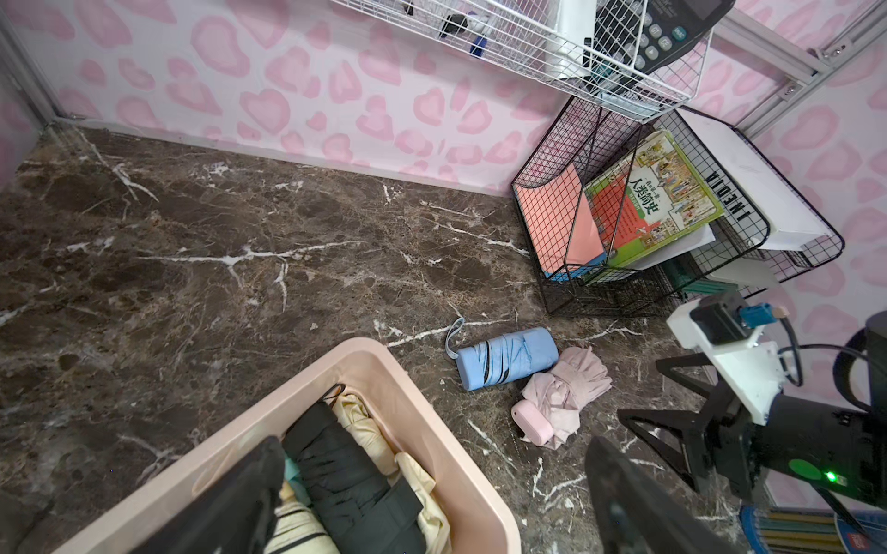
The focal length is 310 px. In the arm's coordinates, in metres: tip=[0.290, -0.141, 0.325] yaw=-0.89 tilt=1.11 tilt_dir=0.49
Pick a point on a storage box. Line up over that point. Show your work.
Storage box: pixel (358, 364)
Where the gripper would land: (340, 486)
Gap right in the image ~ -0.002 m
Gap up in the image ~ 0.091 m
Image right, in the arm's axes = (cos(yaw), sin(yaw)) = (cos(-0.89), sin(-0.89)) = (0.629, -0.777)
Image up, in the arm's axes = (-sin(yaw), cos(yaw)) = (0.777, 0.629)
Move = gap right * image right + gap up * image up = -0.002 * (0.629, -0.777) + 0.091 * (0.777, 0.629) = (0.069, 0.059) m
Goal = tip + move = (0.290, -0.141) + (0.069, 0.059) = (0.359, -0.082) m
Distance to move = sqrt(0.069**2 + 0.059**2) = 0.091 m
Already lined up (within 0.02 m)? 0.091 >= 0.02, so no
